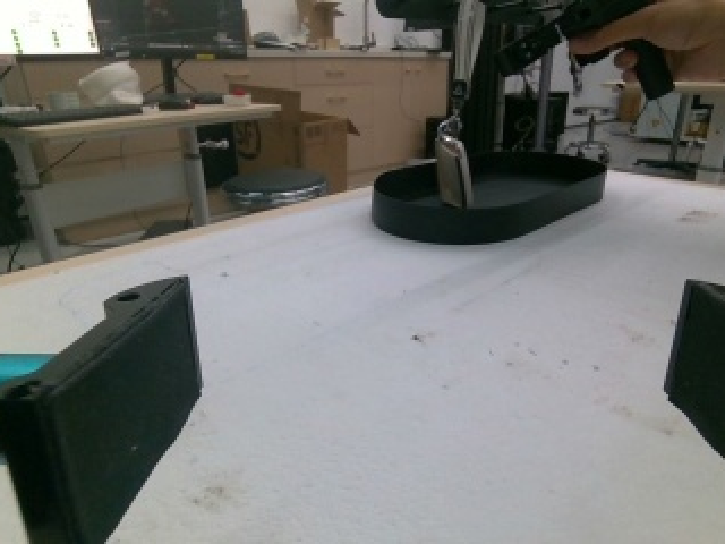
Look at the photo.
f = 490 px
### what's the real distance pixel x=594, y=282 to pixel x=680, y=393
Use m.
0.26 metres

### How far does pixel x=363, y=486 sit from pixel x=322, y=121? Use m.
2.23 metres

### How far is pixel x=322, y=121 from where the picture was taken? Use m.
2.26 metres

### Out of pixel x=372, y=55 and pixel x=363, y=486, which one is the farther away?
pixel x=372, y=55

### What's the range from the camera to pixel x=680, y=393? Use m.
0.09 metres

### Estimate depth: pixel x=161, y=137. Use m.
2.28 metres

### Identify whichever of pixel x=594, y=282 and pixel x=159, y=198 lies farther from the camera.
pixel x=159, y=198

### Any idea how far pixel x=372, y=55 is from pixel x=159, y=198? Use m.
1.73 metres

